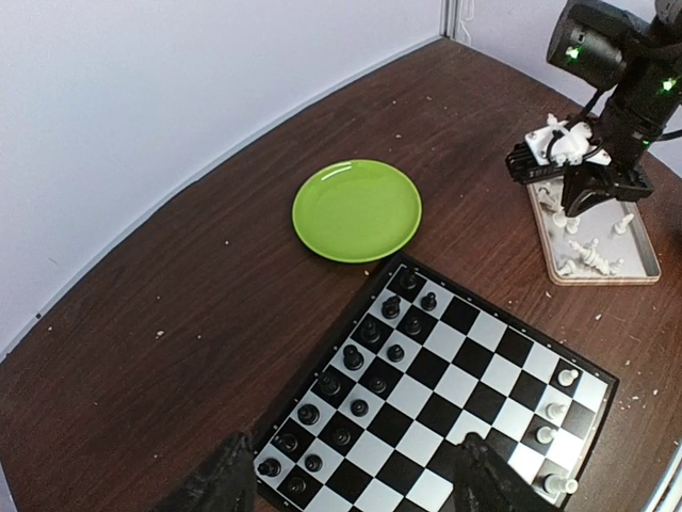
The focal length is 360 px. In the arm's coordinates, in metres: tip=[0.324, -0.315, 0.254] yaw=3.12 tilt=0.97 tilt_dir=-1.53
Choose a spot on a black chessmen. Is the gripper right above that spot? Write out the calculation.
Black chessmen: at (354, 360)
Where the gripper would land: (376, 459)
Offset right in the picture ≈ -0.019 m
Offset up in the picture ≈ 0.092 m
Picture right, in the arm's axes = (cos(yaw), sin(yaw)) = (cos(3.12), sin(3.12)) = (-1.000, 0.022)
Picture up, in the arm's axes = (-sin(yaw), cos(yaw)) = (-0.022, -1.000)
Move = offset right × picture right + offset up × picture up = -0.019 × (-1.000, 0.022) + 0.092 × (-0.022, -1.000) = (0.017, -0.092) m
Target = tip + move = (0.324, -0.315) + (0.017, -0.092) = (0.341, -0.407) m
Length of the move = √(0.017² + (-0.092)²) = 0.094 m
Lined up (within 0.02 m)? 0.094 ≥ 0.02, so no
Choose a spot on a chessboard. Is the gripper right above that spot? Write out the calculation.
Chessboard: at (427, 365)
Where the gripper would land: (376, 459)
Offset right in the picture ≈ 0.048 m
Offset up in the picture ≈ 0.085 m
Picture right, in the arm's axes = (cos(yaw), sin(yaw)) = (cos(3.12), sin(3.12)) = (-1.000, 0.022)
Picture up, in the arm's axes = (-sin(yaw), cos(yaw)) = (-0.022, -1.000)
Move = offset right × picture right + offset up × picture up = 0.048 × (-1.000, 0.022) + 0.085 × (-0.022, -1.000) = (-0.050, -0.084) m
Target = tip + move = (0.324, -0.315) + (-0.050, -0.084) = (0.274, -0.399) m
Length of the move = √((-0.050)² + (-0.084)²) = 0.098 m
Lined up (within 0.02 m)? 0.098 ≥ 0.02, so no
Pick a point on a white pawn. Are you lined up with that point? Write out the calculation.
White pawn: at (555, 484)
Where the gripper would land: (376, 459)
Offset right in the picture ≈ 0.161 m
Offset up in the picture ≈ -0.041 m
Picture right, in the arm's axes = (cos(yaw), sin(yaw)) = (cos(3.12), sin(3.12)) = (-1.000, 0.022)
Picture up, in the arm's axes = (-sin(yaw), cos(yaw)) = (-0.022, -1.000)
Move = offset right × picture right + offset up × picture up = 0.161 × (-1.000, 0.022) + (-0.041) × (-0.022, -1.000) = (-0.160, 0.045) m
Target = tip + move = (0.324, -0.315) + (-0.160, 0.045) = (0.164, -0.270) m
Length of the move = √((-0.160)² + 0.045²) = 0.166 m
Lined up (within 0.02 m)? 0.166 ≥ 0.02, so no
